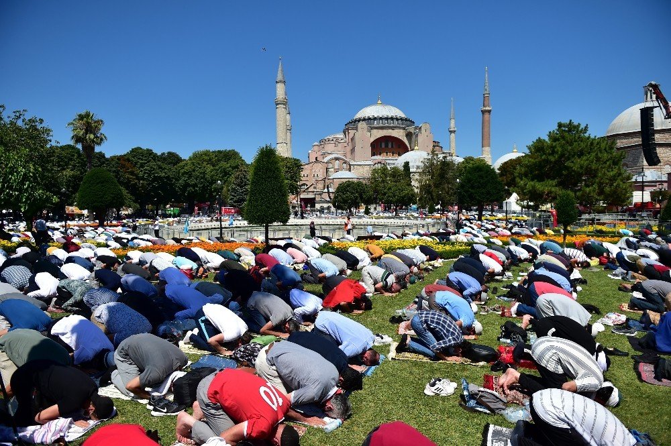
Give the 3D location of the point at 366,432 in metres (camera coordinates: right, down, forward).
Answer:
(0.29, 1.92, 4.30)

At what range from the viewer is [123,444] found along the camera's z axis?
2.91m

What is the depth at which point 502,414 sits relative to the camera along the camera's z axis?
14.8 feet

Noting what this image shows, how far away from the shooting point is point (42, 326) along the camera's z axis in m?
6.08

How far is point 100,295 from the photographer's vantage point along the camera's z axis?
7336 mm

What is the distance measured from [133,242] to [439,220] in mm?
16558

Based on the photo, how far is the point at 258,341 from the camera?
6430 millimetres

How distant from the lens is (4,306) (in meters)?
6.12

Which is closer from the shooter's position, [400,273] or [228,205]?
[400,273]

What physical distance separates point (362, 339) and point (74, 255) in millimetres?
8123

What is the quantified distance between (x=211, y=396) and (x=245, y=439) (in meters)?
0.45

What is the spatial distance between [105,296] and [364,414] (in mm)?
4776

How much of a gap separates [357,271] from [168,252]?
18.6 ft

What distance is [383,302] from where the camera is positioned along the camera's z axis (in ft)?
29.7

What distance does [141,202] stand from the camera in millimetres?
51062

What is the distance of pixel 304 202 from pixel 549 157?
44604 millimetres

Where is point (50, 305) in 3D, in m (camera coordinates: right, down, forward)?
(-4.99, 1.45, 8.23)

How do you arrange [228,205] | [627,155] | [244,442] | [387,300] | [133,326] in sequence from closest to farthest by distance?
[244,442] < [133,326] < [387,300] < [627,155] < [228,205]

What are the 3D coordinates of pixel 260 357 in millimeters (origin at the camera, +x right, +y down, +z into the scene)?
(-752, 1355, 4719)

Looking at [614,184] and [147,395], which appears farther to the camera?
[614,184]

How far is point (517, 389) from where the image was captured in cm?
484

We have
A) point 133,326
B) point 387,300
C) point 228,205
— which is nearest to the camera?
point 133,326

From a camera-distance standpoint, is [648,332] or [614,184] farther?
[614,184]
